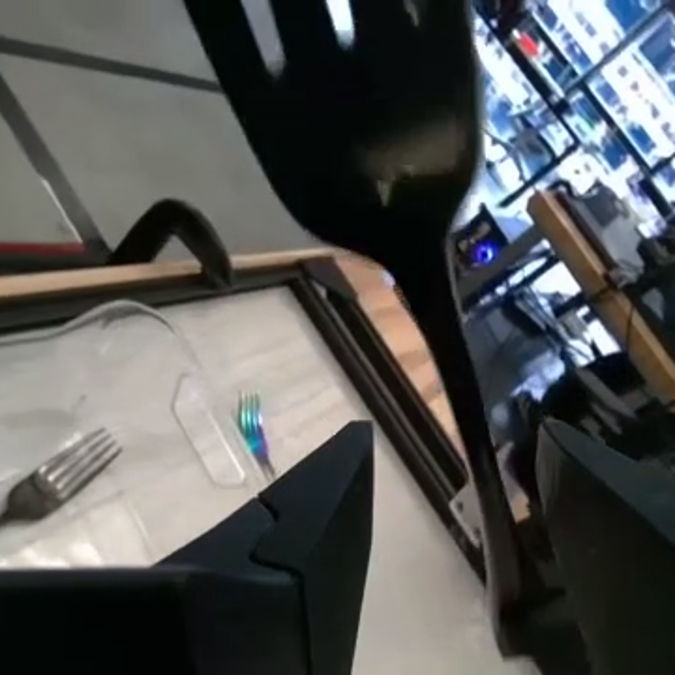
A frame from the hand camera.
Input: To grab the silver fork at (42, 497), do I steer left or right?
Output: left
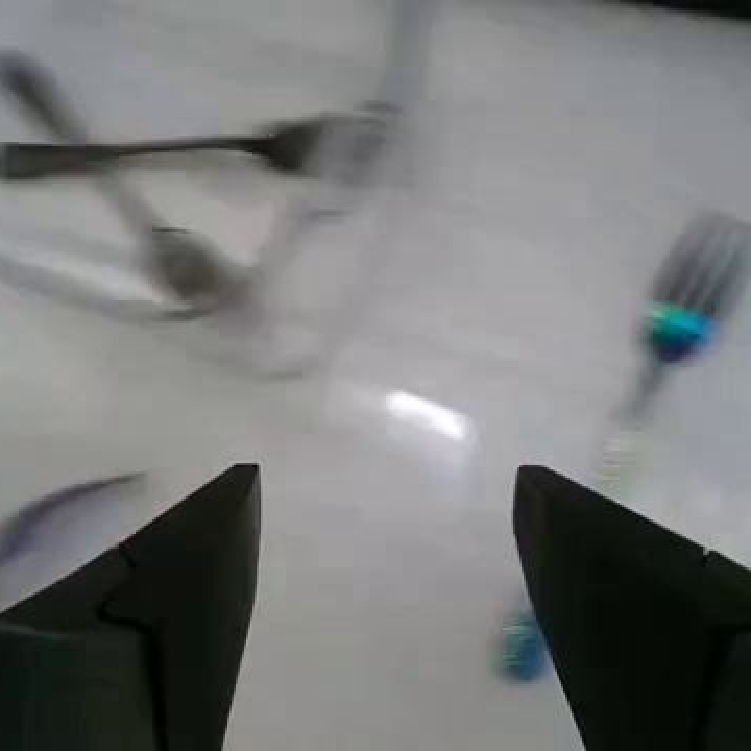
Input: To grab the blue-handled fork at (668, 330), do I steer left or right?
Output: right
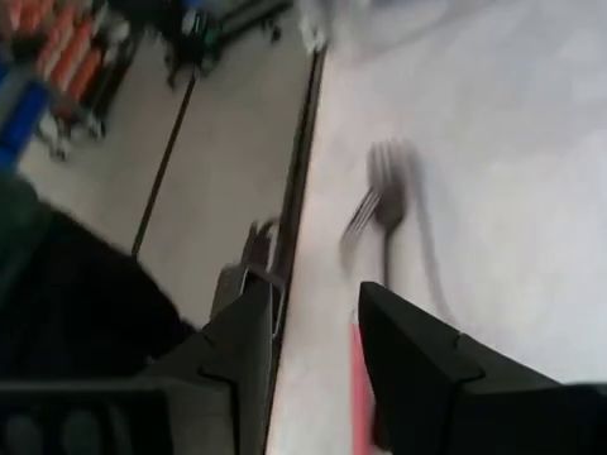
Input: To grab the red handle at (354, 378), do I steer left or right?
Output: right
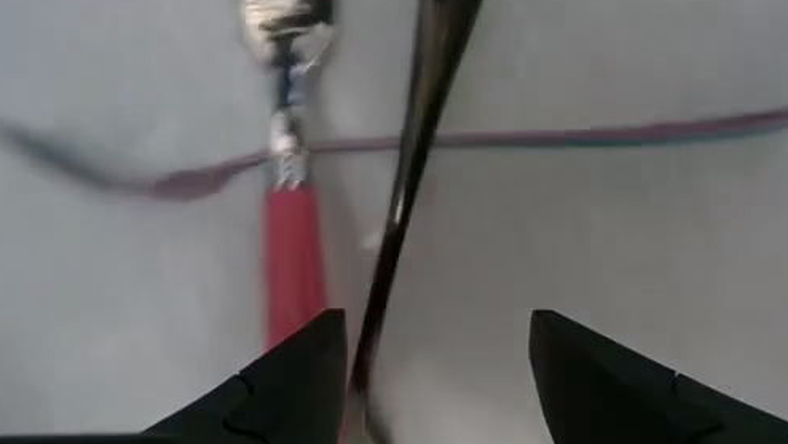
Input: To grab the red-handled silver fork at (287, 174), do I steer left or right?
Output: left
